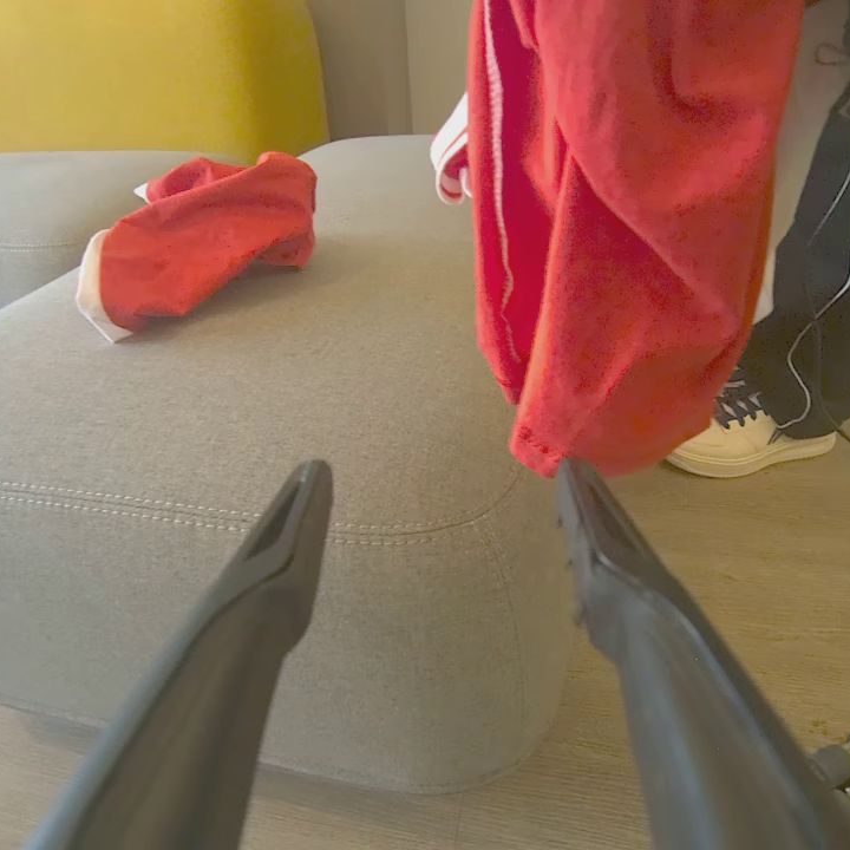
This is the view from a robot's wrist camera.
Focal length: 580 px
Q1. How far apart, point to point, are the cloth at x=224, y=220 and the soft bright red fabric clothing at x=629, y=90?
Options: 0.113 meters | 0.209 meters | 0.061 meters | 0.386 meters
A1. 0.386 meters

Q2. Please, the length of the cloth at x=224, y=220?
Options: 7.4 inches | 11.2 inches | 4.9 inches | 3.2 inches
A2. 7.4 inches

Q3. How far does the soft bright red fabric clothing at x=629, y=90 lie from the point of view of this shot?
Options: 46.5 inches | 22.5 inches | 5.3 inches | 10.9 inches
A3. 5.3 inches

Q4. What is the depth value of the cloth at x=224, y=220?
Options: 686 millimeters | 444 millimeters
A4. 444 millimeters

